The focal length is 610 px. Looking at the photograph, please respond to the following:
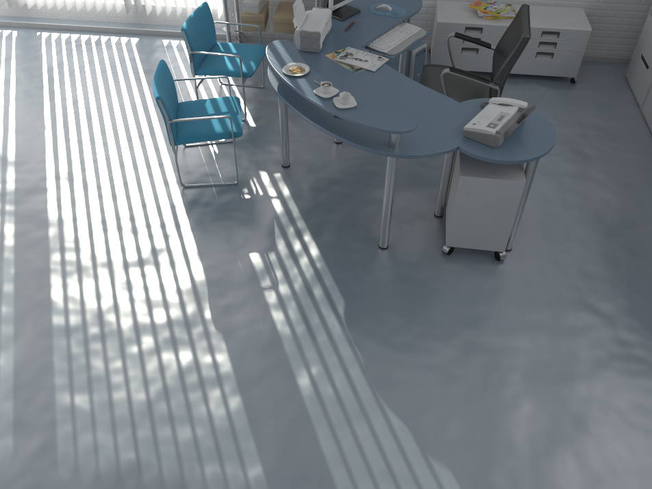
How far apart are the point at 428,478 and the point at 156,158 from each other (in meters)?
2.94

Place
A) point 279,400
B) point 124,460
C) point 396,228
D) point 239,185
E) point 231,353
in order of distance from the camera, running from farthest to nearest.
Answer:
point 239,185
point 396,228
point 231,353
point 279,400
point 124,460

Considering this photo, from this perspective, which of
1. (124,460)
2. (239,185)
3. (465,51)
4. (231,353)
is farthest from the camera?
(465,51)

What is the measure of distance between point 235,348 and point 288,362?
0.98 feet

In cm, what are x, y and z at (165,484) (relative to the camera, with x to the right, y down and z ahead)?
(-71, 107, 269)

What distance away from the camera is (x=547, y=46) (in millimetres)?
5063

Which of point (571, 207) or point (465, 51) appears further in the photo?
point (465, 51)

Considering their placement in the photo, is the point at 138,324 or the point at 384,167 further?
the point at 384,167

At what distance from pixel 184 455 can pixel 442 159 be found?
2.75 metres

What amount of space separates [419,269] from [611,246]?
1233 millimetres

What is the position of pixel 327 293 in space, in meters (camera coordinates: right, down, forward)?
(0.01, 0.28, 3.51)

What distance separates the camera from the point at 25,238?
3815 mm

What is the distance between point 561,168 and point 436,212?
43.2 inches

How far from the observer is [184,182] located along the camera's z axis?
4.23 meters

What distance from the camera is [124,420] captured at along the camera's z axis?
2.91 meters

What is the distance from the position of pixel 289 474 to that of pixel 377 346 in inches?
32.9

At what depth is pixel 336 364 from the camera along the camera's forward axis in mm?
3153

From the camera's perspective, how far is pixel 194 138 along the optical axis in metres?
3.95

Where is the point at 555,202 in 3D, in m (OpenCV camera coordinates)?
(1.54, -0.28, 4.11)

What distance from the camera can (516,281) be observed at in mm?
3587

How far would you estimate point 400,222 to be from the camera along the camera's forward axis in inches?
156

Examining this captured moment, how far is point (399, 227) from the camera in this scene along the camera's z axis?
3.92m
